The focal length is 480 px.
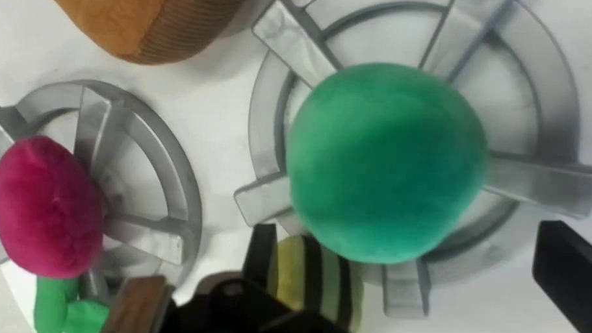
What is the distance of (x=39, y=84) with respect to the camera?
275 millimetres

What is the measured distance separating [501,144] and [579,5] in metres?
0.055

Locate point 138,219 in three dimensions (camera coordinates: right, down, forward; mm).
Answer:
(-77, 26, 237)

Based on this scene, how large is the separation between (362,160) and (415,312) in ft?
0.314

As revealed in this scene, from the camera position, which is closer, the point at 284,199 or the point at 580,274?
the point at 580,274

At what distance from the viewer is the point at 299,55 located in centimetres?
18.4

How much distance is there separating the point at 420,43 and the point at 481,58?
0.024 metres

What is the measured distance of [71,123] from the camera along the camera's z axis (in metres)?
0.266

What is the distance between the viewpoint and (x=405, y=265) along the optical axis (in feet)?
0.638

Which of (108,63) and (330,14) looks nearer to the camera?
(330,14)

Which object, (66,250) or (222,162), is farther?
(222,162)

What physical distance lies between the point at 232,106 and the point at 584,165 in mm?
151

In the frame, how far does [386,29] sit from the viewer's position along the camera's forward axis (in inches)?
7.54

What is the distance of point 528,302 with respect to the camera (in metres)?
0.194

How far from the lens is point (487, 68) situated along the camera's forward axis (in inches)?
7.02

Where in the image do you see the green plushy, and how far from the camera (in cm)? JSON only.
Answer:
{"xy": [387, 163], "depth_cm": 13.1}

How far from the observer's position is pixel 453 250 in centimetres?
19.8

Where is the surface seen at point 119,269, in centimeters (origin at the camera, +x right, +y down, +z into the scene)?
(-9.7, 5.7, 26.7)
